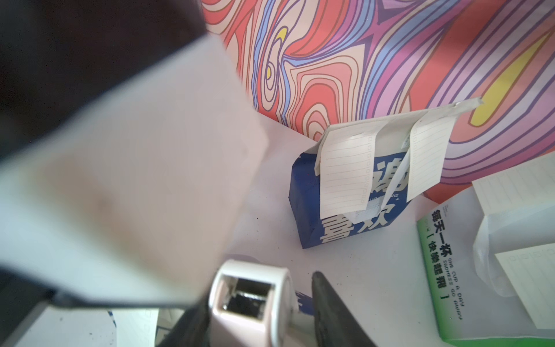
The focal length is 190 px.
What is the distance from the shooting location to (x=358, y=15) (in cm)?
38.5

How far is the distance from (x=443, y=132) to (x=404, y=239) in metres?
0.239

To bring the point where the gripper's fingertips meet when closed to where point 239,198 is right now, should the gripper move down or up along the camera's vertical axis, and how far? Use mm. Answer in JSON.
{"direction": "up", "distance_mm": 45}

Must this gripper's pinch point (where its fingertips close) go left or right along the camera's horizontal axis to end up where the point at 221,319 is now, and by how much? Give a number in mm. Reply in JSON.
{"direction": "left", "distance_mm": 20}

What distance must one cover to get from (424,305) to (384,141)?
29.3cm

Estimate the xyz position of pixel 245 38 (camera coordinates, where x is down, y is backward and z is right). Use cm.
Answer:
(-36.9, -56.7, -6.6)

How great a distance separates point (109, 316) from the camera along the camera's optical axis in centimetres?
31.9

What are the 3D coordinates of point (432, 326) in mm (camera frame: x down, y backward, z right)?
(235, -320, 272)

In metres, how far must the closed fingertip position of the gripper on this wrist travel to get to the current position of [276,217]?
0.344

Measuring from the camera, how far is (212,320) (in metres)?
0.078

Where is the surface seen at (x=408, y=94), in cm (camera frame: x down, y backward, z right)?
(-15.5, -40.9, 29.6)

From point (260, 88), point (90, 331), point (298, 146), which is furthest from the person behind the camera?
point (260, 88)

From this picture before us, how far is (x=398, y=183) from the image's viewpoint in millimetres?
293

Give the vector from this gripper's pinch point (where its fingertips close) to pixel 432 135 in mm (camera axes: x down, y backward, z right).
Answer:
(-98, -165, 219)

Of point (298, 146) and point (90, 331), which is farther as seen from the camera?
point (298, 146)

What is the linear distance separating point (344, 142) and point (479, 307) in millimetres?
273

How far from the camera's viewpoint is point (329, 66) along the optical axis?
47.3 cm

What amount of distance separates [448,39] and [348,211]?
32.6 cm

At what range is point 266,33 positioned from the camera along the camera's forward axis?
0.521m

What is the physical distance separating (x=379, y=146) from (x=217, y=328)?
0.861ft

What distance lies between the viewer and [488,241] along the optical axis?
0.262 meters

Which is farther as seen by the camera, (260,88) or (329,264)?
(260,88)

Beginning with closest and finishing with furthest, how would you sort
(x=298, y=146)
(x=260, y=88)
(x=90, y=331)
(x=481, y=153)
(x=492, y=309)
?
(x=492, y=309), (x=90, y=331), (x=481, y=153), (x=298, y=146), (x=260, y=88)

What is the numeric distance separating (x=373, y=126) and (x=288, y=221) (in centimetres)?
27.3

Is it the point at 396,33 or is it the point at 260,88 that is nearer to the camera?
the point at 396,33

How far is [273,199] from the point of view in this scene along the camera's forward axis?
1.528 feet

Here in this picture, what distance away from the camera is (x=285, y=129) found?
63.0cm
